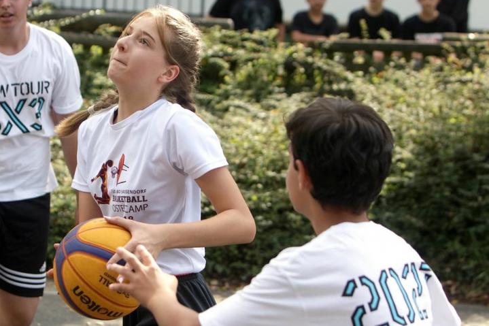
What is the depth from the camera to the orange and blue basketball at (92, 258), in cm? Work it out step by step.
Edges: (99, 217), (99, 320)
Physical size across the line of sight ≈ 35.8 cm
Size in the image = 320 − 217 = 103 px
Focal length ≈ 950 px
Depth = focal length × physical size / size in the image = 950 × 35.8 / 103 = 330.2 cm
